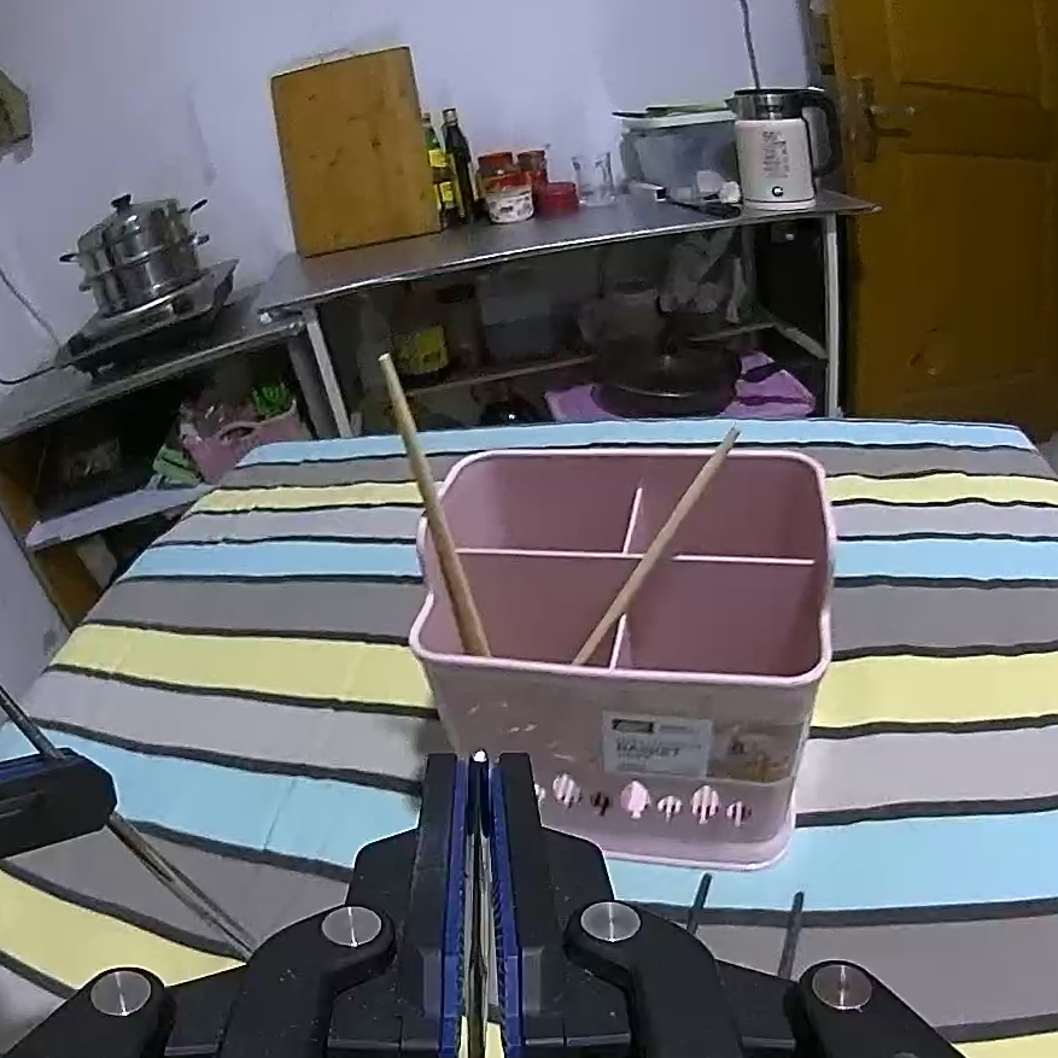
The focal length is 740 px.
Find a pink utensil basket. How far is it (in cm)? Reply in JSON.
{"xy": [665, 748], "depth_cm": 25.1}
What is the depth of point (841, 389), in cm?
150.1
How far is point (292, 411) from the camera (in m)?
1.29
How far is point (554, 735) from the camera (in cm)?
26.4
